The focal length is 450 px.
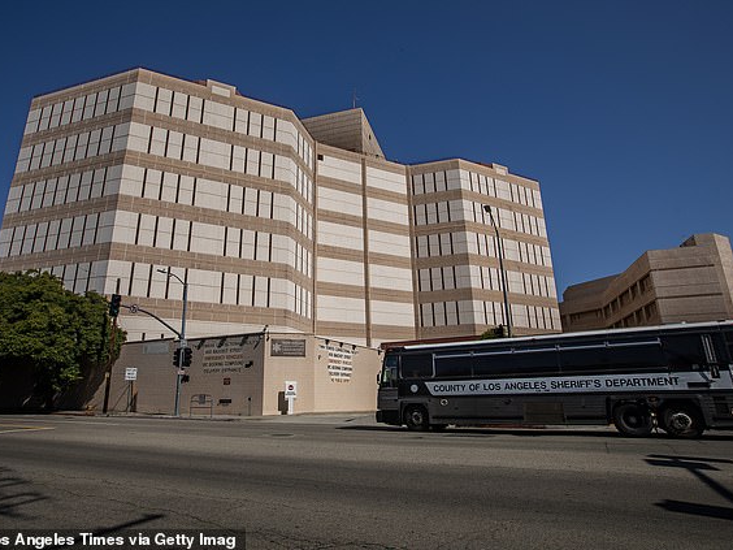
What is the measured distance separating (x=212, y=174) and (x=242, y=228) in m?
5.84

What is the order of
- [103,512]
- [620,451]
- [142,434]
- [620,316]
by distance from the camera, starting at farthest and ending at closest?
[620,316], [142,434], [620,451], [103,512]

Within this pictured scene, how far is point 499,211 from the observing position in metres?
54.2

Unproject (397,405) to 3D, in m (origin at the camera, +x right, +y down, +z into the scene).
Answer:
(1.19, 5.03, 17.30)

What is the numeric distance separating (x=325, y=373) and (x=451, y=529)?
28.4 m

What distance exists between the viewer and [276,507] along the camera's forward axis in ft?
17.5

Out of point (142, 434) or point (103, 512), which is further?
point (142, 434)

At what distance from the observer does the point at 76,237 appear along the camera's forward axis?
38.3 meters

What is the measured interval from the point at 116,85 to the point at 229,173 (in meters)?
13.7

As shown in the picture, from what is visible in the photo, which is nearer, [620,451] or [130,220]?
[620,451]

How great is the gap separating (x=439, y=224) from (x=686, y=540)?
161ft

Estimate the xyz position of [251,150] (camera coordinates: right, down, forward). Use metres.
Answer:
(-11.34, -12.32, 44.36)

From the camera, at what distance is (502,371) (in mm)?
15494

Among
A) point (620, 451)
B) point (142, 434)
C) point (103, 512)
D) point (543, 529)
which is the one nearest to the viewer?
point (543, 529)

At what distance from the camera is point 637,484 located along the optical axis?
249 inches

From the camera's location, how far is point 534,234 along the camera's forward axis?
55.4 metres

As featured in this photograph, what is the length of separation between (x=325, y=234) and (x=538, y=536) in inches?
1778

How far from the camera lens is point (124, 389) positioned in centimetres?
3283

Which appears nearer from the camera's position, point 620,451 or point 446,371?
point 620,451

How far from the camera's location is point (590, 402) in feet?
46.2

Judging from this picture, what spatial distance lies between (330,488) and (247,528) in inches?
79.4

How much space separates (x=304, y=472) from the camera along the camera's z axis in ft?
24.9

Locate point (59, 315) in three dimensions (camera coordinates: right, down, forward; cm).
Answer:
(-2061, 270, 3032)
